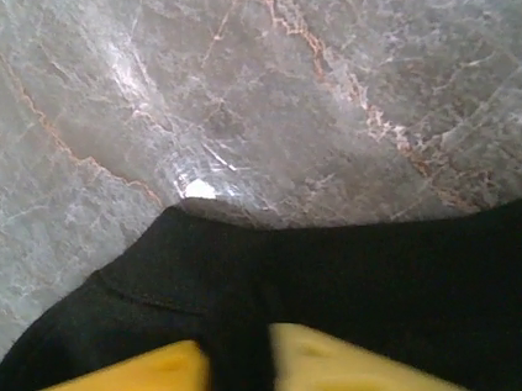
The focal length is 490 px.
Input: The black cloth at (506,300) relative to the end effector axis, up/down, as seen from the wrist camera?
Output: up: 0.018 metres
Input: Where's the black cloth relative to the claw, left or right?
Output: right
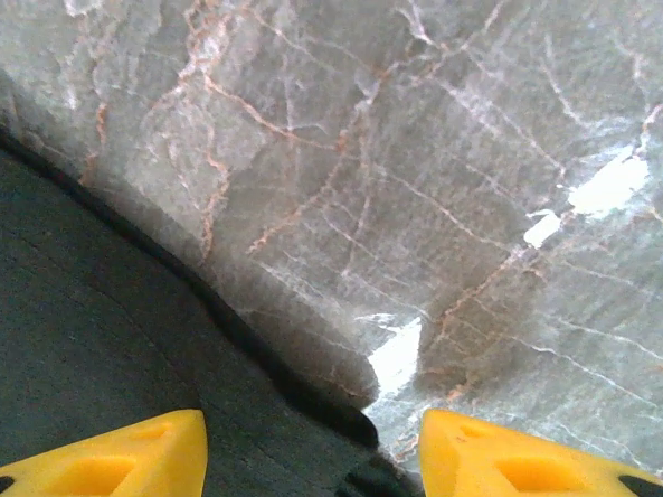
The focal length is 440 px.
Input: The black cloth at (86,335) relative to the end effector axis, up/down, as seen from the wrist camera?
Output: up: 0.013 metres
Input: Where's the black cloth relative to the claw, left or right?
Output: left
